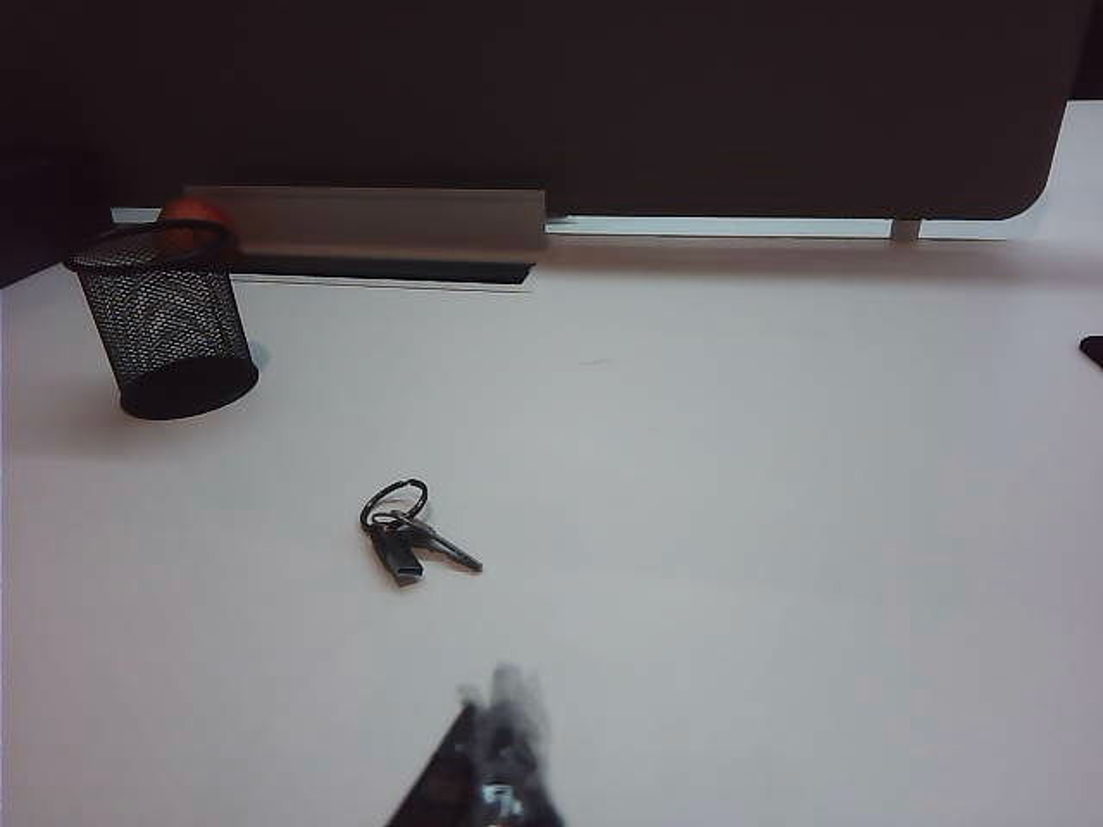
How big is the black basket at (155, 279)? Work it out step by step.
Real size ≈ 12.7 cm
Edge pixels: (143, 224), (182, 416)
Size in the image = √((182 − 143)² + (416 − 224)²) = 196 px
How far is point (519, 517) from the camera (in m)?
0.376
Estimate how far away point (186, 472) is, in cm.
42.5
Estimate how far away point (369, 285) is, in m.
0.672
